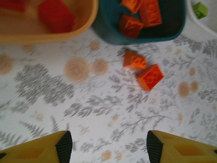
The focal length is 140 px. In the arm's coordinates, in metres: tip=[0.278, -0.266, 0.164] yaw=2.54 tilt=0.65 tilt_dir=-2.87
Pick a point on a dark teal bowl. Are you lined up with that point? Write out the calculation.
Dark teal bowl: at (109, 34)
Going straight down, the gripper lands at: (69, 109)
Offset right in the image ≈ 0.046 m
Offset up in the image ≈ 0.110 m
Image right, in the arm's axes = (cos(yaw), sin(yaw)) = (cos(2.54), sin(2.54)) = (-0.824, 0.566)
Image up, in the arm's axes = (-sin(yaw), cos(yaw)) = (-0.566, -0.824)
Move = offset right * image right + offset up * image up = 0.046 * (-0.824, 0.566) + 0.110 * (-0.566, -0.824) = (-0.100, -0.065) m
New position = tip + move = (0.278, -0.266) + (-0.100, -0.065) = (0.178, -0.331) m
Distance to move = sqrt((-0.100)^2 + (-0.065)^2) = 0.119 m
Lined up (within 0.02 m)? 0.119 >= 0.02, so no
